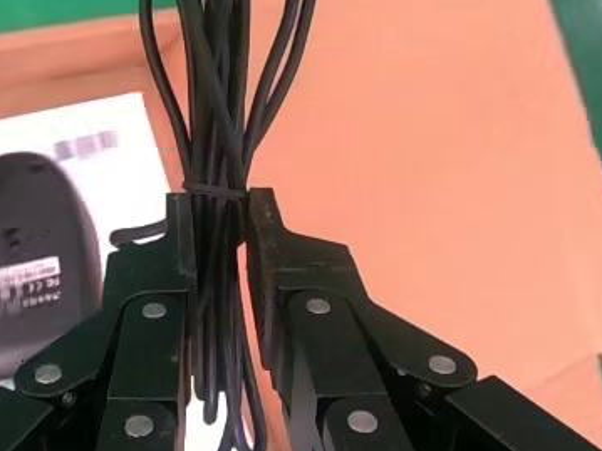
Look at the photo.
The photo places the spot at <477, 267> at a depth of 40.2 centimeters.
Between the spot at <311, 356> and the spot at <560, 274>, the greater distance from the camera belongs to the spot at <560, 274>.
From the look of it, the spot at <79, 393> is 9.5 centimeters from the camera.
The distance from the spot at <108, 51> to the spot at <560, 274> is 28.0 centimeters.
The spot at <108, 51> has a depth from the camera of 33.1 centimeters.
